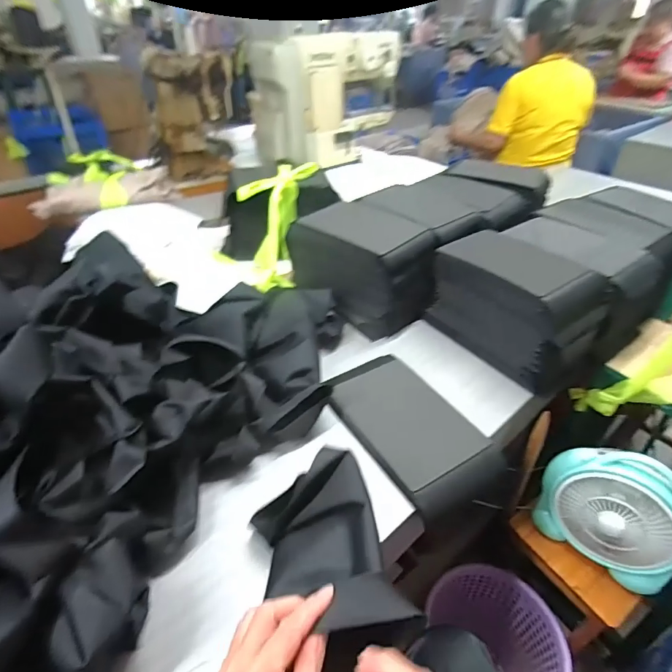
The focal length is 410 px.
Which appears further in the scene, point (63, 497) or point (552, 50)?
point (552, 50)

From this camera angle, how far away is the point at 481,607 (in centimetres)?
101.8

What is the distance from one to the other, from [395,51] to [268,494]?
4.896 feet

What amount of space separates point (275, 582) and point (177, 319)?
1.642ft

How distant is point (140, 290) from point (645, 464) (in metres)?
0.842

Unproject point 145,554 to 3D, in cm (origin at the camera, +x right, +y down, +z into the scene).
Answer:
(-20.8, 23.9, 44.8)

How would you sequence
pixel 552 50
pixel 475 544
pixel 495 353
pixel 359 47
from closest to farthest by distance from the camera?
pixel 495 353 < pixel 475 544 < pixel 359 47 < pixel 552 50

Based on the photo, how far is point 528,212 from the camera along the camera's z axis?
94.3 centimetres

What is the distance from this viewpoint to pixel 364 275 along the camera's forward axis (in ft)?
2.632

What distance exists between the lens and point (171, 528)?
1.593ft

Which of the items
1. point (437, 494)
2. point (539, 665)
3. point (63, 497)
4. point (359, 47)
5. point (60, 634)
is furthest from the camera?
point (359, 47)

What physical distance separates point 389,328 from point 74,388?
543 millimetres

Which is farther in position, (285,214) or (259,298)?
(285,214)

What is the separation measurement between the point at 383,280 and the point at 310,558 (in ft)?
1.590

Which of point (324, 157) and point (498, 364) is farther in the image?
point (324, 157)

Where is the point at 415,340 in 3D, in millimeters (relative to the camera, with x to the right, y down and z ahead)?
(158, 9, 819)

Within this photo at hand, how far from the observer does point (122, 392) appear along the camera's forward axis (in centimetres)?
48.6

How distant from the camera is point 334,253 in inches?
32.60

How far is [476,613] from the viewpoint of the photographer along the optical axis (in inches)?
40.55

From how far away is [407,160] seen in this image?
148.3 cm

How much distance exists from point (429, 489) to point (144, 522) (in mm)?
349

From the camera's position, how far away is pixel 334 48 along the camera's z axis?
4.186ft

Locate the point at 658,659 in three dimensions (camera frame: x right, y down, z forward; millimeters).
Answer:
(653, 655, 830)
